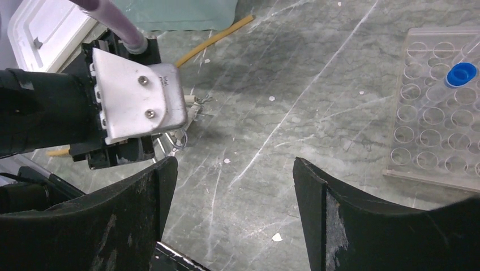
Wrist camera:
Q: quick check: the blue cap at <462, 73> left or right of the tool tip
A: Right.
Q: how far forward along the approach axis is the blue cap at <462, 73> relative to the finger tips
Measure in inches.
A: About 2.0 in.
